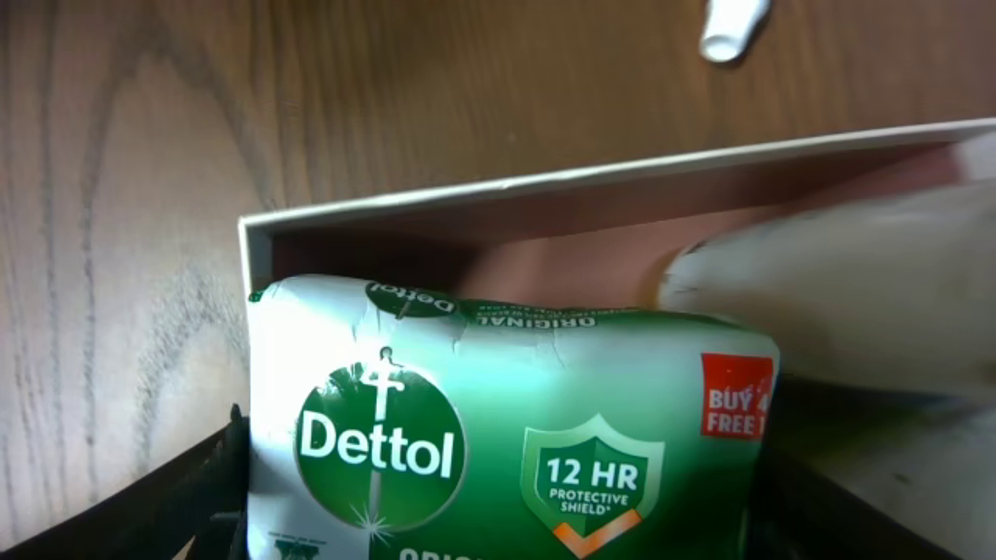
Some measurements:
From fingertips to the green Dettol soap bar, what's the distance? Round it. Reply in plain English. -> It measures 1 inch.
